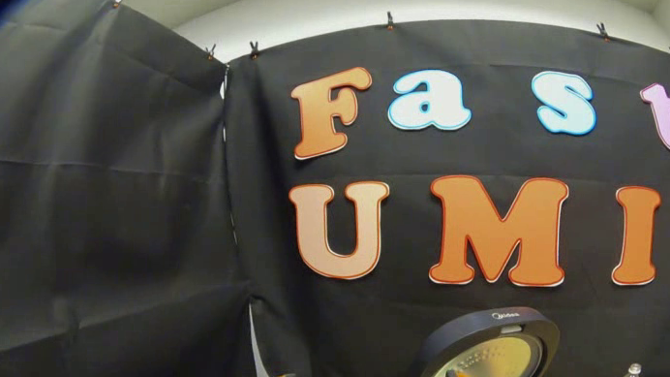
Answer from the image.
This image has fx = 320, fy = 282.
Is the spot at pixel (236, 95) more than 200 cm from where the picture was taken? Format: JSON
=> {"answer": false}
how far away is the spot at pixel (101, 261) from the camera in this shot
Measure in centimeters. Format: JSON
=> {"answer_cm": 59.0}
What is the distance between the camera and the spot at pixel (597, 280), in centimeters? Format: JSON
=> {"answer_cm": 57.1}
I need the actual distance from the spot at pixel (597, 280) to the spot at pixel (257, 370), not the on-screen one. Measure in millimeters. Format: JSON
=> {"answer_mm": 1231}
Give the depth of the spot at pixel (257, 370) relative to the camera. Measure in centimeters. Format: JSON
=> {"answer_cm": 98.0}
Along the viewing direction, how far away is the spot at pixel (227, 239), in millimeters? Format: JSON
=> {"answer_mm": 1063}
